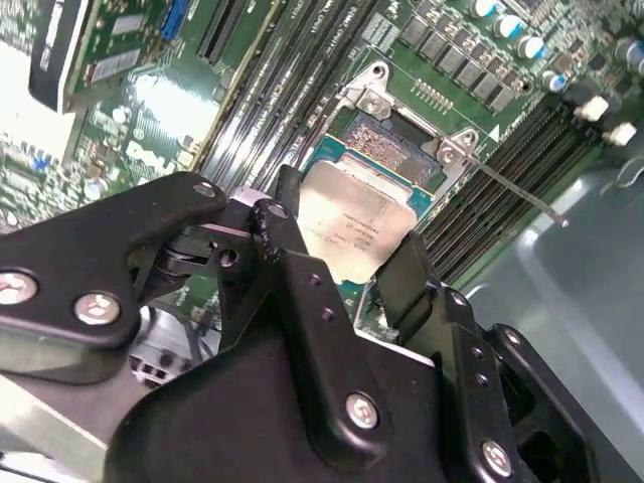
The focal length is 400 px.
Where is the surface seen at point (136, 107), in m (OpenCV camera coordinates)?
(-0.089, -0.063, 0.191)

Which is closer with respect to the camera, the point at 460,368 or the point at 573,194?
the point at 460,368

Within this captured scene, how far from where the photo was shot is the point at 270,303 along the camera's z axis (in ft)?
0.304

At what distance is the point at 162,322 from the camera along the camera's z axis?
0.284 metres

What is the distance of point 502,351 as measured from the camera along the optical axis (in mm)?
111

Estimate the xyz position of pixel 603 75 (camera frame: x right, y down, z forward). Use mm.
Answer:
(131, -75, 182)

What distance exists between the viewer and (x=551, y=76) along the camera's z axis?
0.177 m

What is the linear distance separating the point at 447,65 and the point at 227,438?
0.172 meters

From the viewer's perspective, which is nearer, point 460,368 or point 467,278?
point 460,368

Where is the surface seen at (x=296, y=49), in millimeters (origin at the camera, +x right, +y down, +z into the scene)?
(-11, -84, 177)

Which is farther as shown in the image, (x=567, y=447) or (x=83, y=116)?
(x=83, y=116)

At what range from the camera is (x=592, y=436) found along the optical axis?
90mm

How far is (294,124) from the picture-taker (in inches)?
7.64

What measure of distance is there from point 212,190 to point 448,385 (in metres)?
0.076

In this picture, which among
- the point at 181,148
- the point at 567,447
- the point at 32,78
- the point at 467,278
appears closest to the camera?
the point at 567,447

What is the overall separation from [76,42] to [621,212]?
0.225 meters

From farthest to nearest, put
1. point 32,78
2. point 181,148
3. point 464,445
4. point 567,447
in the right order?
point 181,148
point 32,78
point 567,447
point 464,445

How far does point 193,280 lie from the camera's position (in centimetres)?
24.7

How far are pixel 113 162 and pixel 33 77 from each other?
9.0cm

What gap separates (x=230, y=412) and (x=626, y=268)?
0.593 ft

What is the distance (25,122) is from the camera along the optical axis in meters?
0.188

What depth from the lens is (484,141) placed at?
0.199 meters

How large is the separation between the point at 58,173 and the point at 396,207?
18.1 cm
